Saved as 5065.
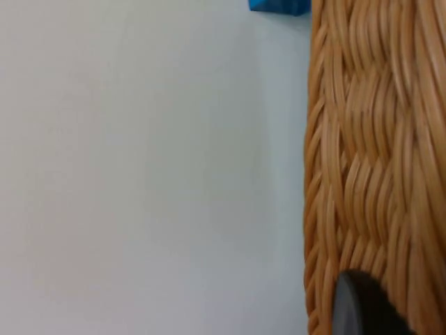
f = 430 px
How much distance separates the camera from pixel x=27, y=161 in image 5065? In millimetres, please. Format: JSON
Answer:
{"answer_mm": 250}
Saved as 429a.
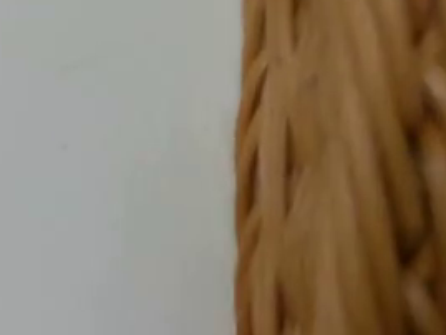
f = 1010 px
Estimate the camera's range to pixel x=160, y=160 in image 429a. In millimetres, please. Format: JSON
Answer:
{"answer_mm": 182}
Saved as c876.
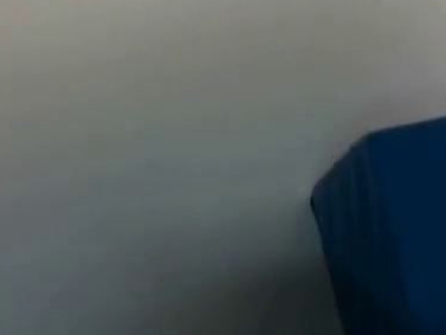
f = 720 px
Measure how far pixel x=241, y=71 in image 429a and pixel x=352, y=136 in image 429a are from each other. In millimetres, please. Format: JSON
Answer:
{"answer_mm": 56}
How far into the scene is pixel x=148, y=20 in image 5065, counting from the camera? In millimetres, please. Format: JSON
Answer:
{"answer_mm": 290}
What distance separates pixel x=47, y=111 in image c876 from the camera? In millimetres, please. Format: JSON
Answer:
{"answer_mm": 171}
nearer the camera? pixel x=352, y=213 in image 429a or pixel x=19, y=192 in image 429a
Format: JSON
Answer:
{"answer": "pixel x=352, y=213 in image 429a"}
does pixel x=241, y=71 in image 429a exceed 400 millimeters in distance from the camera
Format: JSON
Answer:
{"answer": false}
